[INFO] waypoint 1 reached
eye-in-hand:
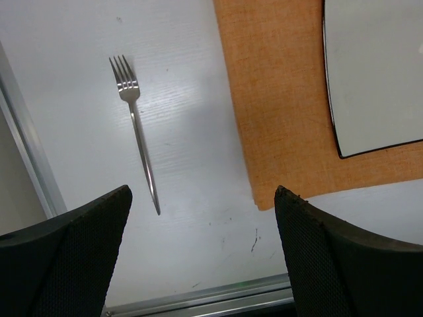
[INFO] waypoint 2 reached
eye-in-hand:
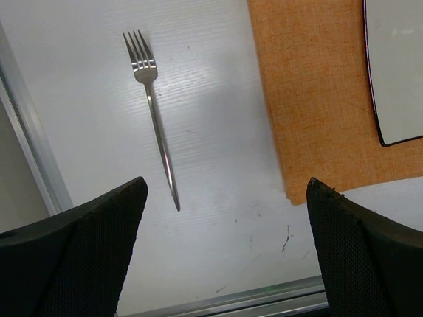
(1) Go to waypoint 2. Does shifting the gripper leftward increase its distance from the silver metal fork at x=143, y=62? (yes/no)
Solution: no
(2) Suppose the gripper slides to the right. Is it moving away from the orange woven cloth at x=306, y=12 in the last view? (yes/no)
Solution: no
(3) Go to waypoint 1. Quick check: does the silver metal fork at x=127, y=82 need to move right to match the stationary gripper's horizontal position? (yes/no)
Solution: yes
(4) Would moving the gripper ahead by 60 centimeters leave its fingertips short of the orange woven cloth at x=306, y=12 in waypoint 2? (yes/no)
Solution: no
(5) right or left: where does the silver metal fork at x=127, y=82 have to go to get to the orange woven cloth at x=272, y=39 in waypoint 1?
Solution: right
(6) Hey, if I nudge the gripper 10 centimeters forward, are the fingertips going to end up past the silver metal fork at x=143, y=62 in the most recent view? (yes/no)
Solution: no
